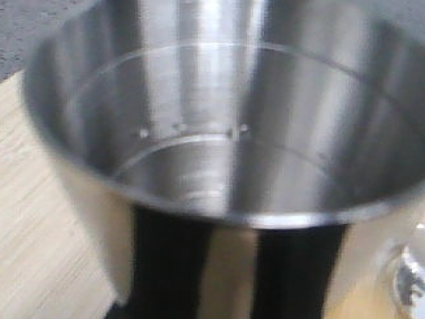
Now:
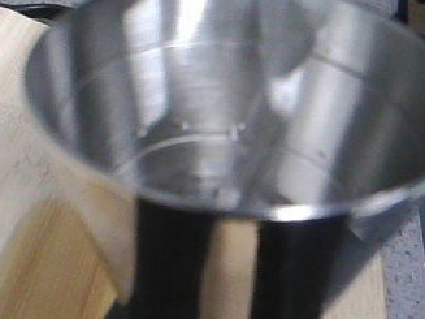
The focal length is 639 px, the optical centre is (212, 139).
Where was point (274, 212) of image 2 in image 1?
moved
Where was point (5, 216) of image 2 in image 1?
hidden
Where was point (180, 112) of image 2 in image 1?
moved
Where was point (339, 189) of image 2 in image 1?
moved
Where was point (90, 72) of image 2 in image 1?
moved
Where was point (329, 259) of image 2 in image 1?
on the gripper
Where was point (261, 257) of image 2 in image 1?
on the gripper
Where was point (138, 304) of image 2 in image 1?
on the gripper
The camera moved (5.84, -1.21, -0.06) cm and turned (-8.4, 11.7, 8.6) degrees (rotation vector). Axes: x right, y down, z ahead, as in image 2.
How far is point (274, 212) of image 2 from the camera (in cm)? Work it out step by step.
Match in image 1: it moved, so can't triangulate
Depth by eye ≈ 5.6 cm
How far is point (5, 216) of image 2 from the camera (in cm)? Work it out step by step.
Match in image 1: hidden, so can't triangulate
Depth by eye ≈ 21.8 cm
